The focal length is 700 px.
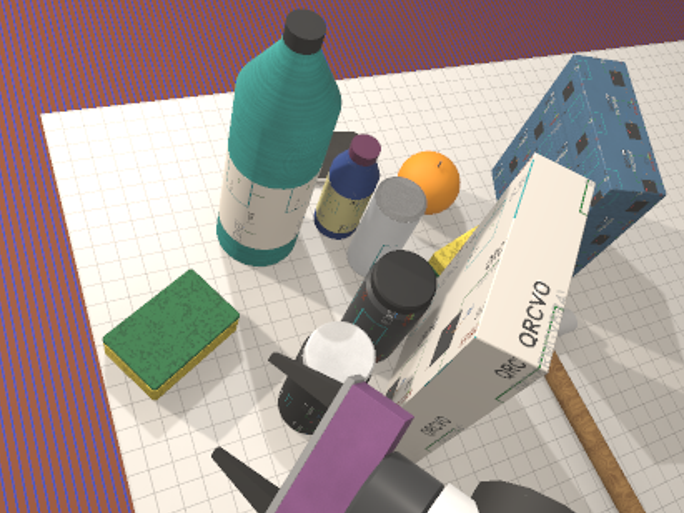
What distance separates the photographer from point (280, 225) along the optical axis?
27.21 inches

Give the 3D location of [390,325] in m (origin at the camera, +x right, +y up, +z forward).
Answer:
(0.045, -0.064, 0.642)

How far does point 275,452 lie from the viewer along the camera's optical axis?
0.677 m

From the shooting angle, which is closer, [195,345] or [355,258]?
[195,345]

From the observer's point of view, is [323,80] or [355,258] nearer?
[323,80]

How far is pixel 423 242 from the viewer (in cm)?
82.5

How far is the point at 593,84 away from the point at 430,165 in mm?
197

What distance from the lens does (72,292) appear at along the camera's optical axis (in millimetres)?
1426

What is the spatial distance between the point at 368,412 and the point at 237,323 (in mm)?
276

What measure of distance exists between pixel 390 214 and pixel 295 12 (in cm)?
22.2

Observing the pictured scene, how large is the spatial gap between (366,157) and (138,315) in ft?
0.859

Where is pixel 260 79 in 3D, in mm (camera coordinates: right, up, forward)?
(-63, 137, 549)

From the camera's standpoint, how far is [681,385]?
0.812 meters

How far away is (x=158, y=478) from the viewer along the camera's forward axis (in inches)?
25.42

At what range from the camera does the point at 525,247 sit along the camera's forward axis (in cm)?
49.5

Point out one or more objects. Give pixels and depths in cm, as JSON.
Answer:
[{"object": "can", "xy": [386, 222], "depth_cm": 68.1}, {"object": "bottle", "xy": [348, 189], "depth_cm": 71.2}, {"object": "jar", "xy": [333, 358], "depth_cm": 57.5}]

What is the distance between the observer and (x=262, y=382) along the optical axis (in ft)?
2.317
